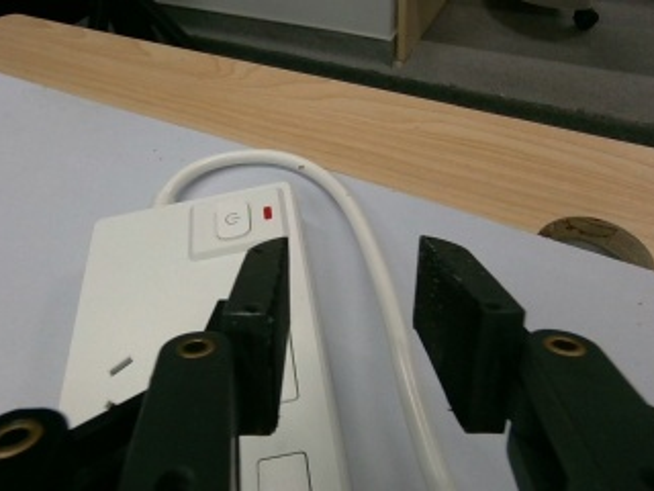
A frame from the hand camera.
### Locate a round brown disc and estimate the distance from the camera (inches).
<601, 240>, 8.2 inches

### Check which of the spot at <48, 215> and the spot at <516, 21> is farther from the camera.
spot at <516, 21>

